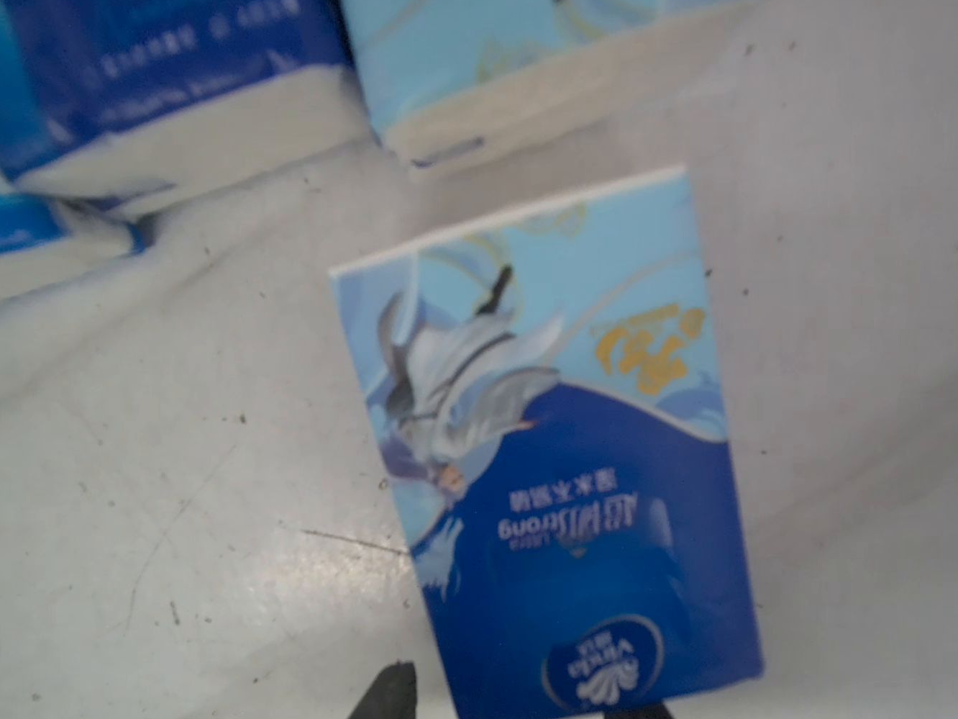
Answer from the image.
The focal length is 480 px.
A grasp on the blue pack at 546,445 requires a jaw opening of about 48 mm.
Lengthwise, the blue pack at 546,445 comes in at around 70 mm.
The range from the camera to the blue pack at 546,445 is 67 mm.
